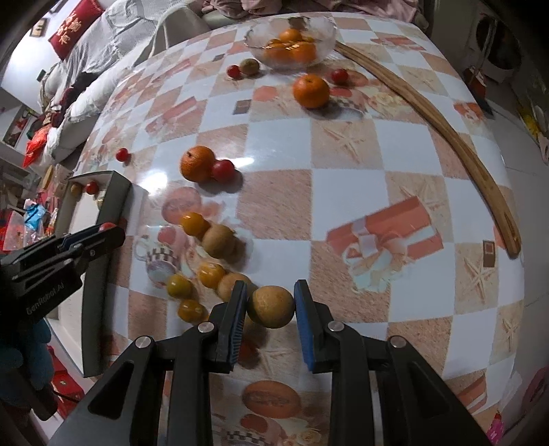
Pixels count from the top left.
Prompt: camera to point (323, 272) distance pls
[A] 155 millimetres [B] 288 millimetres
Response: A

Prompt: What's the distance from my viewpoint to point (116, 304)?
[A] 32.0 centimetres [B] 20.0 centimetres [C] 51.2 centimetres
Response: B

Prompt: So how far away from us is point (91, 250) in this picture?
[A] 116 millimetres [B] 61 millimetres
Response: A

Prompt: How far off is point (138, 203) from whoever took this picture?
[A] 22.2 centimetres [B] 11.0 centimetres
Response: A

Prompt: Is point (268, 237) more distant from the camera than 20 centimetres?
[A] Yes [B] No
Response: B

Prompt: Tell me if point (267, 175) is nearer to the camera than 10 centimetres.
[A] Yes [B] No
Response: B

